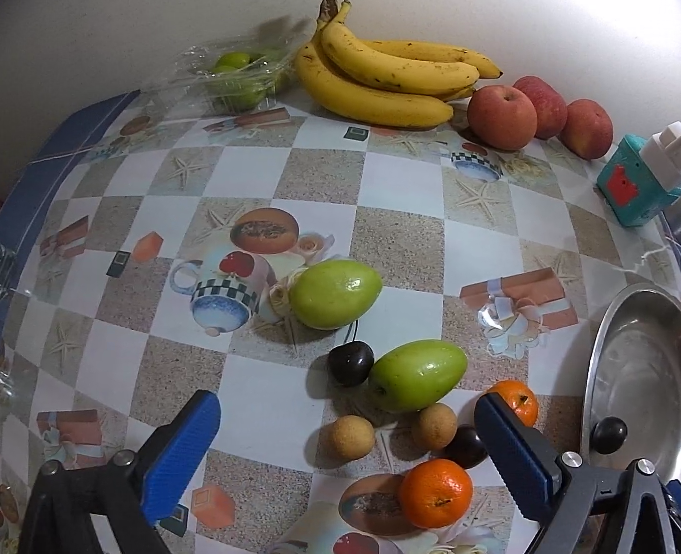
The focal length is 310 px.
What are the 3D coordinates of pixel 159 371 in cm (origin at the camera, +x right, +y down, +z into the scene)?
(-12.4, 6.1, 17.7)

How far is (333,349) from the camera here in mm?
170

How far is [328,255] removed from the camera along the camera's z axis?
21.4 cm

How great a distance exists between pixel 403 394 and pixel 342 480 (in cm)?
6.6

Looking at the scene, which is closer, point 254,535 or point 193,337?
point 254,535

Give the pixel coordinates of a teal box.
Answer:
(634, 185)

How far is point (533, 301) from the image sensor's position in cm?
19.6

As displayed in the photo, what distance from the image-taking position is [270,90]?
0.939ft

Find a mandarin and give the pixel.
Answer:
(435, 494)

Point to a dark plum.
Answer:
(465, 446)

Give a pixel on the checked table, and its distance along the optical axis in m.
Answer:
[409, 185], 0.239 m

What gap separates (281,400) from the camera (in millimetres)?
170

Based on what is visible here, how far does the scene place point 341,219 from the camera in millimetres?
226

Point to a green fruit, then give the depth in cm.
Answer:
(419,376), 14.4 cm

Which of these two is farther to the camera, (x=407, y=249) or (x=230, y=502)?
(x=407, y=249)

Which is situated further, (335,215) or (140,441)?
(335,215)

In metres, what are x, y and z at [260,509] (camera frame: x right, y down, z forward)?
(-0.048, 0.135, 0.138)

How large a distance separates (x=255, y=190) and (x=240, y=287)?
86 millimetres

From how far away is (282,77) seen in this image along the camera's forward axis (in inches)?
11.29

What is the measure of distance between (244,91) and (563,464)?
0.37 meters

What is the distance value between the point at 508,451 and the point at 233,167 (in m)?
0.28

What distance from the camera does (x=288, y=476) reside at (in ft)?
0.49
